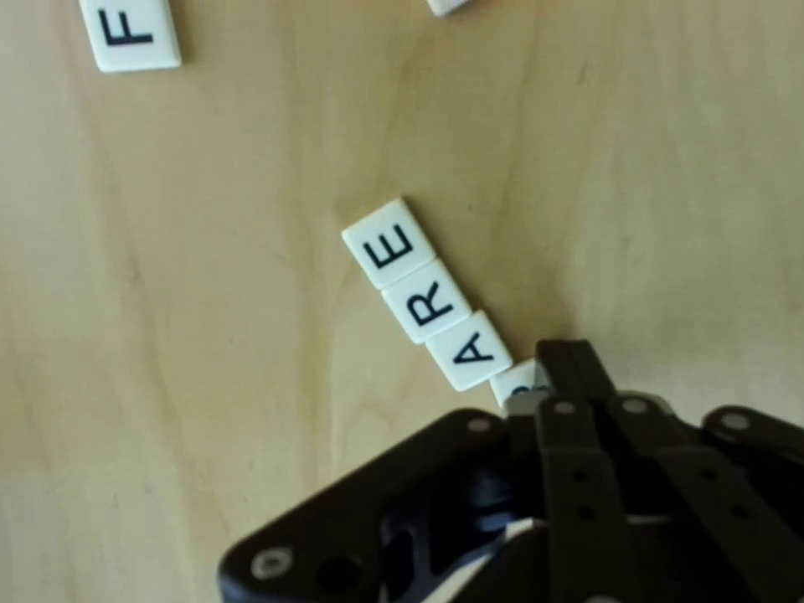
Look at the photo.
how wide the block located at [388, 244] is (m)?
0.018 m
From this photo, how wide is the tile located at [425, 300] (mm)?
18 mm
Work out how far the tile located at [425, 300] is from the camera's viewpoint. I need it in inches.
6.4 in
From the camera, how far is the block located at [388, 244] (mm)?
157 mm
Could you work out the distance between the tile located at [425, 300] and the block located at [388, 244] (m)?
0.018 m
